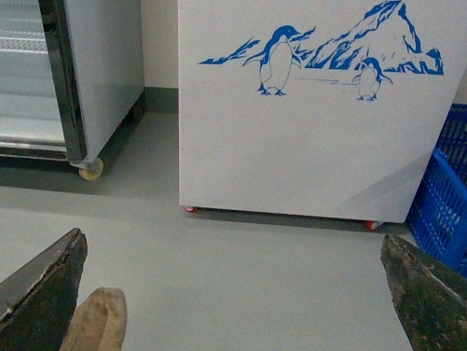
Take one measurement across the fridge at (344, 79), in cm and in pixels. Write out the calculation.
Actual span ~ 47.9 cm
Endpoints: (180, 79), (460, 79)
Span in the image = 460 - 180 = 280 px
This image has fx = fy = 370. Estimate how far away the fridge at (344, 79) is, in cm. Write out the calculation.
Distance = focal length * actual span / span in the image = 370 * 47.9 / 280 = 63.3 cm
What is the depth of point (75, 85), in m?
0.767
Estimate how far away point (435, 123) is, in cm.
67.1
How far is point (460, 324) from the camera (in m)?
0.073
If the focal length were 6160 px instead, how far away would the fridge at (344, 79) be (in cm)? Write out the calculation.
Distance = focal length * actual span / span in the image = 6160 * 47.9 / 280 = 1053.8 cm
